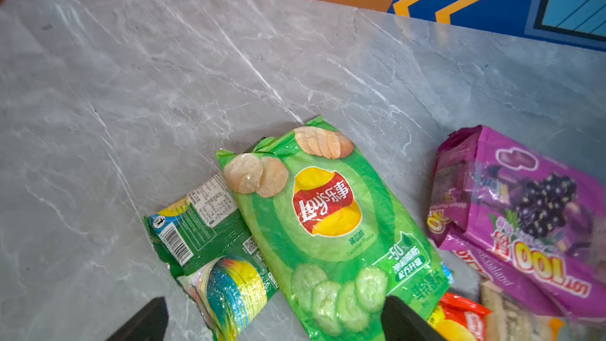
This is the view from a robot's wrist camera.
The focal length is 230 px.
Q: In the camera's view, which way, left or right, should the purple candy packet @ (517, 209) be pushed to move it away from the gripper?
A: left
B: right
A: B
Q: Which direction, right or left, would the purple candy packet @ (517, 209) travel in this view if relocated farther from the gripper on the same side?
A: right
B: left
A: A
